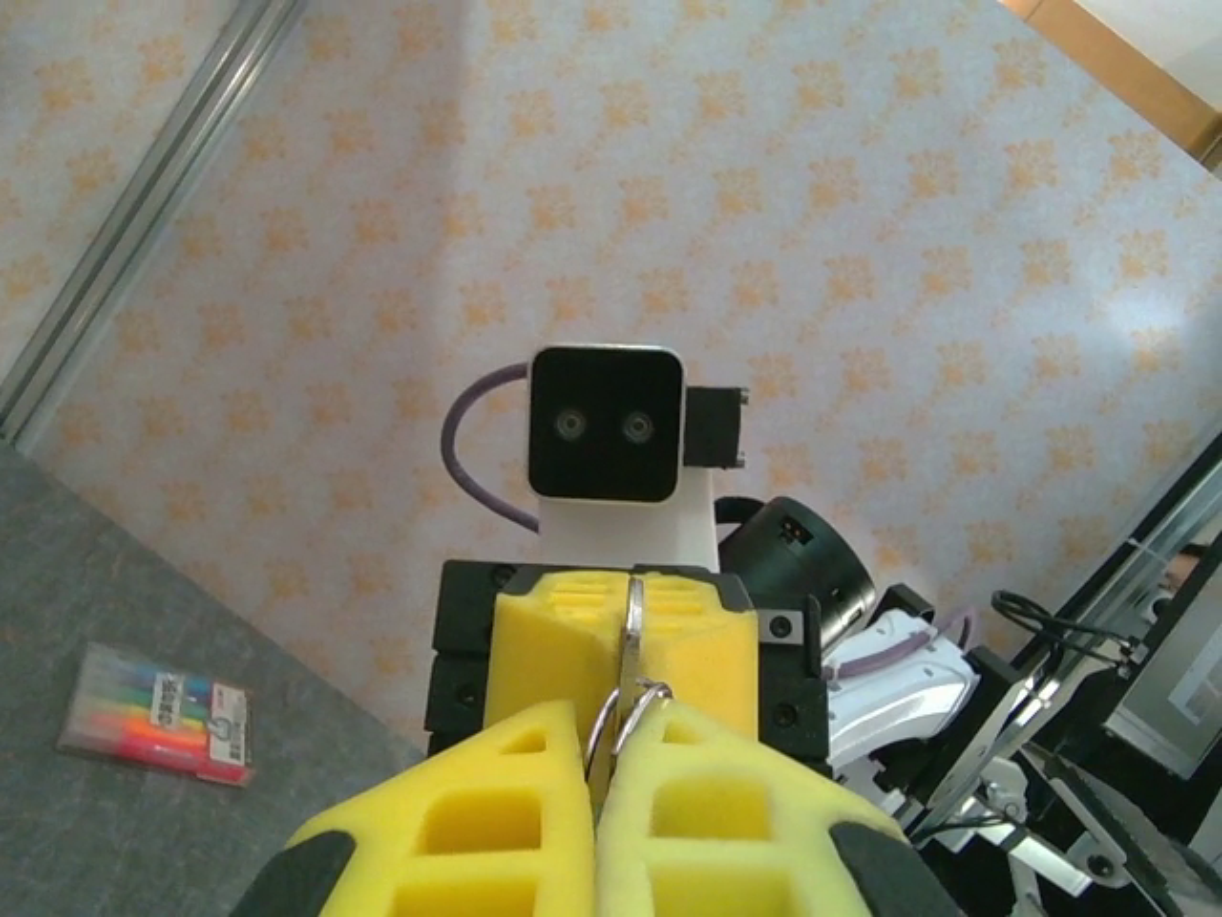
Quick one: depth of the small rainbow-coloured pack @ (142, 711)?
a) 56 centimetres b) 110 centimetres
a

Determine the length of the small rainbow-coloured pack @ (142, 711).
a) 13 centimetres b) 3 centimetres c) 5 centimetres d) 8 centimetres
a

